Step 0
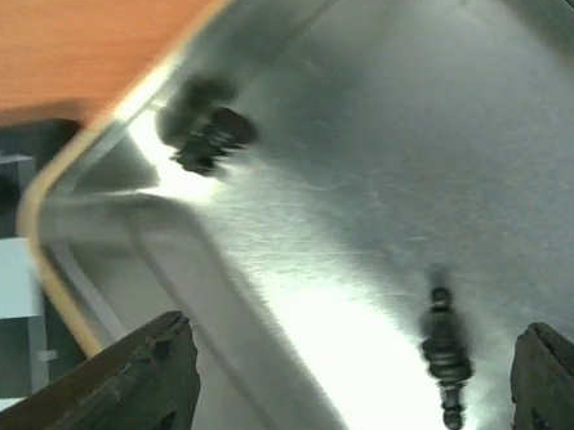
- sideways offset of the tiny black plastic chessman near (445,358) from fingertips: Right 1.1 inches
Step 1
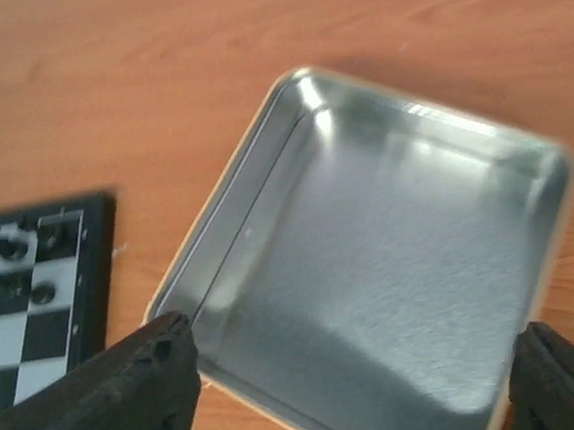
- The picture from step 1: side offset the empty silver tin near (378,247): Right 0.5 inches
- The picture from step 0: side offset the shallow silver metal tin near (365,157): Right 0.1 inches
